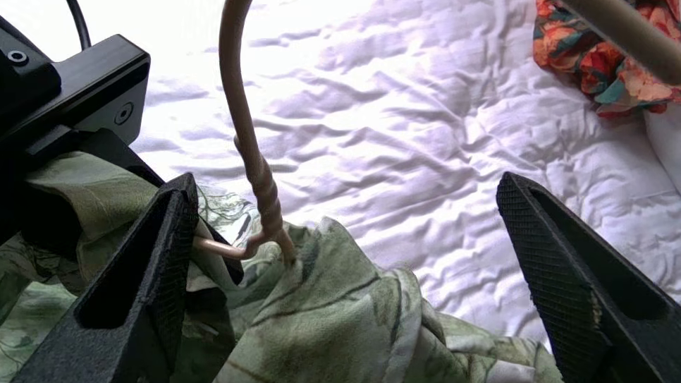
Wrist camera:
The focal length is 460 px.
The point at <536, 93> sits 30.8 inches from the camera.
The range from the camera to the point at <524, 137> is 28.9 inches.
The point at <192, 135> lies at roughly 22.6 inches from the camera.
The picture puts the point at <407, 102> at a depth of 27.3 inches.
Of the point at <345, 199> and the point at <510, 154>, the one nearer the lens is the point at <345, 199>.
